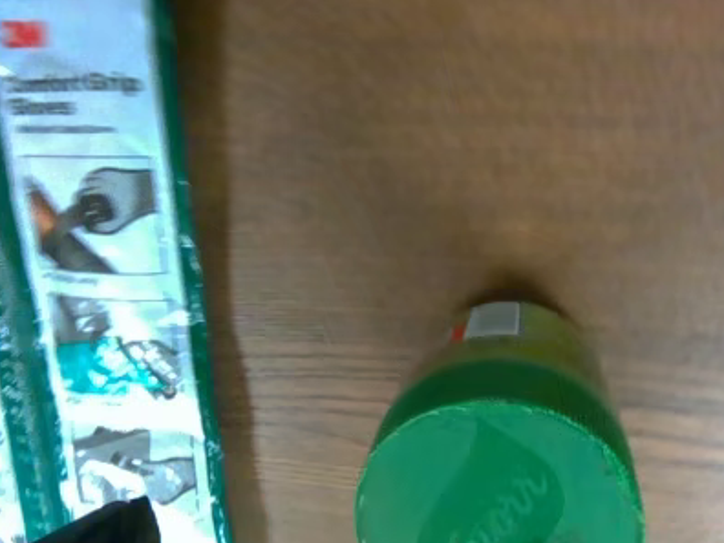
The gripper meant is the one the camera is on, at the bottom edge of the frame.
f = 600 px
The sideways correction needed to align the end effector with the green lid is 0.014 metres right.
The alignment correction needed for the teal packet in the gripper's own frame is 0.144 metres left and 0.021 metres up.
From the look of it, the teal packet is 0.206 metres from the camera.
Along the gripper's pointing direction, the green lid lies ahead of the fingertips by 0.030 metres.
